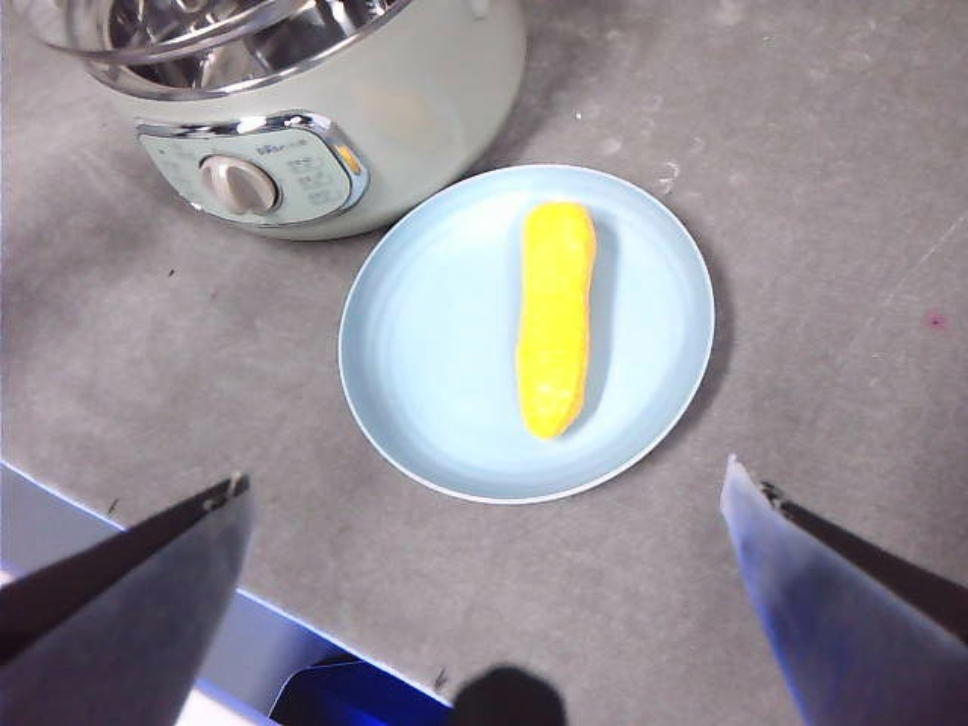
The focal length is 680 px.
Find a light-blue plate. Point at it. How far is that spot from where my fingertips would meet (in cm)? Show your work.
Where the fingertips would meet: pixel (495, 492), depth: about 13.4 cm
Light-blue plate: pixel (428, 331), depth: about 39.1 cm
Forward = object depth - fingertip depth = 39.1 - 13.4 = 25.7 cm
Right of the fingertips: about -3.9 cm
Down from the fingertips: about -4.2 cm
Total distance = sqrt(forward^2 + right^2 + down^2) = sqrt(25.7^2 + (-3.9)^2 + (-4.2)^2) = 26.3 cm
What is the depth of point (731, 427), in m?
0.334
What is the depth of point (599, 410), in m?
0.349
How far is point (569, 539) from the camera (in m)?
0.329
